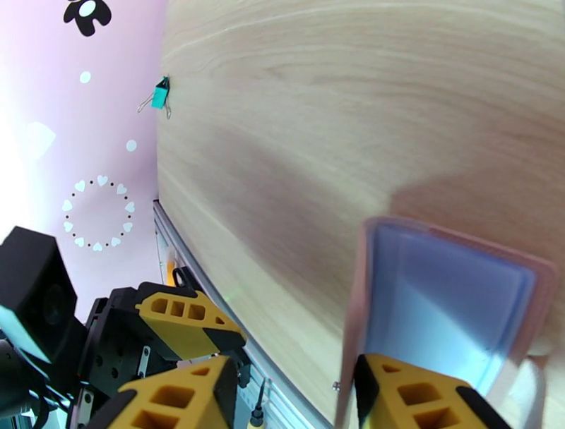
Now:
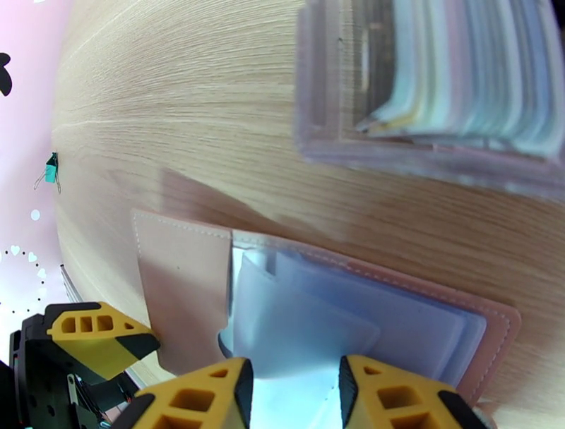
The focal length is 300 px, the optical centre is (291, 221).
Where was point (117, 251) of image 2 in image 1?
[262, 161]
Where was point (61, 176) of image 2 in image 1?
[174, 99]
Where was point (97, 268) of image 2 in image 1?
[217, 189]
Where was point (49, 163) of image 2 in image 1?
[159, 86]
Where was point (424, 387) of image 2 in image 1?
on the gripper
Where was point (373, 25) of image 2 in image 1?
out of view
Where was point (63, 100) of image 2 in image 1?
[183, 22]
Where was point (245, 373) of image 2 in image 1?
on the gripper
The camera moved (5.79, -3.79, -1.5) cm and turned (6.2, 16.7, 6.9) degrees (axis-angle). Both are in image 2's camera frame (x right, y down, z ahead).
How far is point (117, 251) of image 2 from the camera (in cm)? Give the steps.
Match in image 1: (262, 161)
Lens distortion: too large to triangulate
Estimated depth: about 20.7 cm
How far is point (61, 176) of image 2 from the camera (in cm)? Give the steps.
Match in image 1: (174, 99)
Lens distortion: too large to triangulate
Estimated depth: about 31.3 cm
